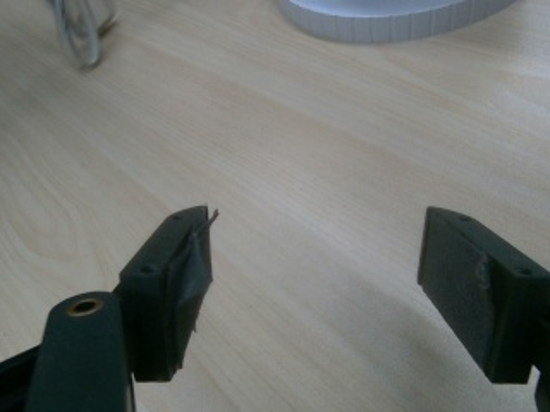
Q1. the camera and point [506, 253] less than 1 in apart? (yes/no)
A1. no

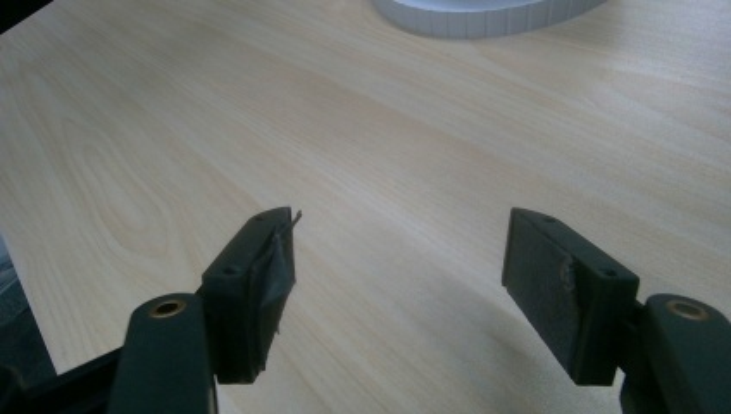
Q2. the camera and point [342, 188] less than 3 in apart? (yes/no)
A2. no

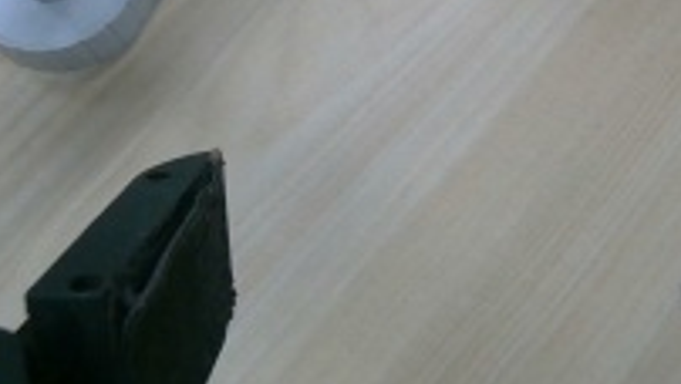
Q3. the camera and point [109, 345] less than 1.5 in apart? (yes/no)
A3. no

